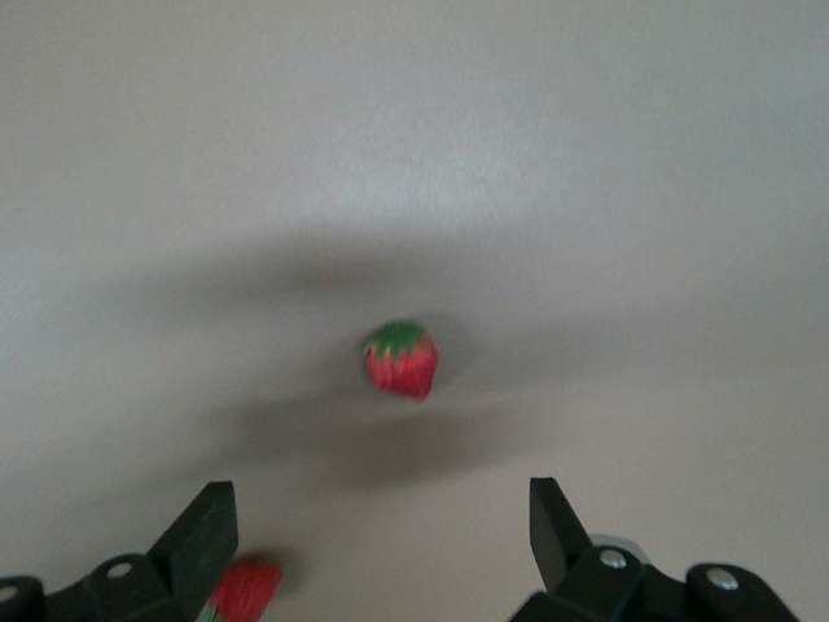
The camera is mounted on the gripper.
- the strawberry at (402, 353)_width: 3.4 centimetres
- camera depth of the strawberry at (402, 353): 22.9 centimetres
